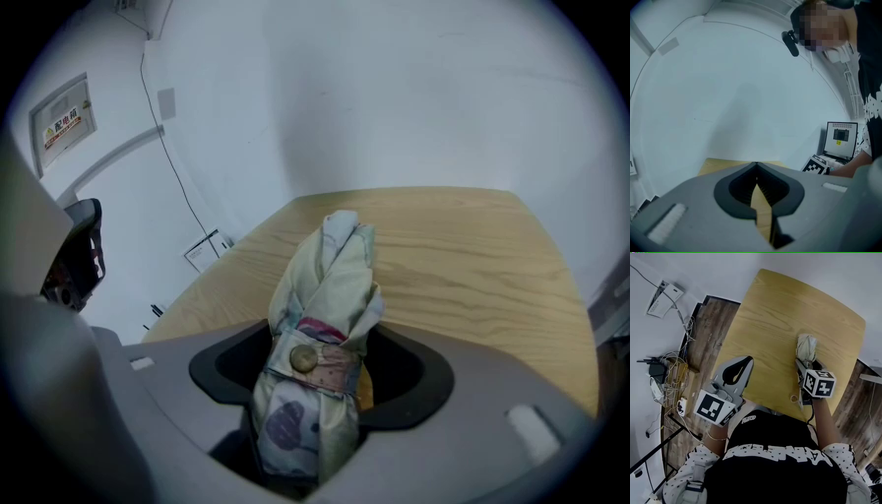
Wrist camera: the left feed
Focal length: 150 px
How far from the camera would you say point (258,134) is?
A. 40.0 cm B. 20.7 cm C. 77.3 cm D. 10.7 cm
A
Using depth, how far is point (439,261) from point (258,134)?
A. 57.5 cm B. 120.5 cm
A
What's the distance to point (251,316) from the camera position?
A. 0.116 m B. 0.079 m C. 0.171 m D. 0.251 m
C
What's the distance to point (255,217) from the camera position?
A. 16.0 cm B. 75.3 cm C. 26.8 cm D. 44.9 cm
B
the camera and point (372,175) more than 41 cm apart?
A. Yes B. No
B
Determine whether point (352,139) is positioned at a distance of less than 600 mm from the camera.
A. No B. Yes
B
